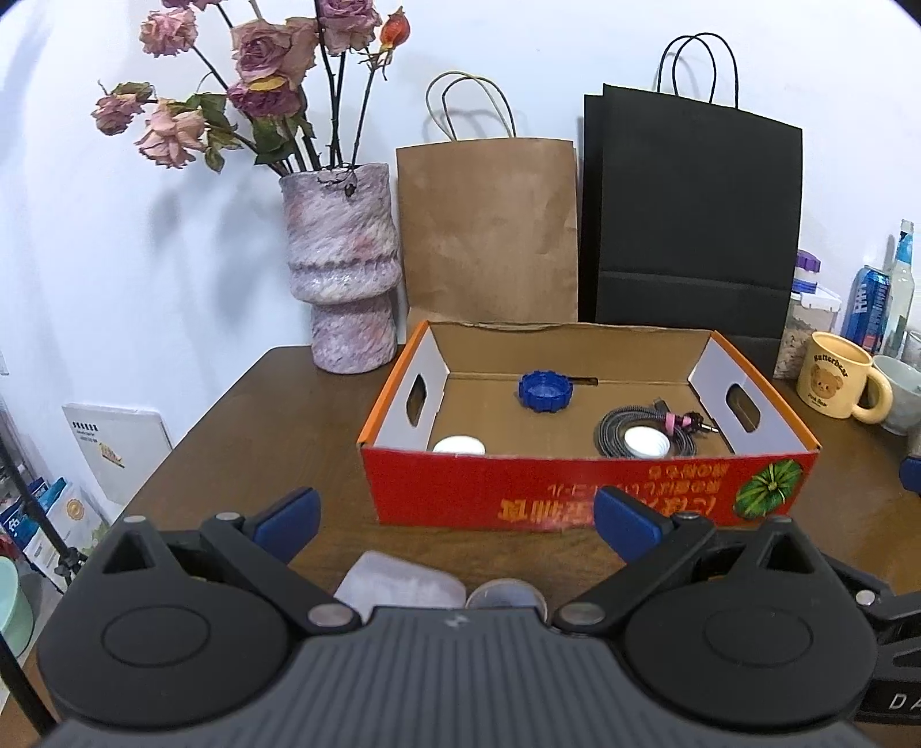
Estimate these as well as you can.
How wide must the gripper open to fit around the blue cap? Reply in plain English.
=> I'd say 5.4 centimetres.
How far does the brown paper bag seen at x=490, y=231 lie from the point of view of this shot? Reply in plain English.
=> It's roughly 45.6 centimetres from the lens.
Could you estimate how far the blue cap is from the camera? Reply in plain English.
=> It's about 41.5 centimetres away.
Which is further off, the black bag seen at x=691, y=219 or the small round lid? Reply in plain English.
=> The black bag.
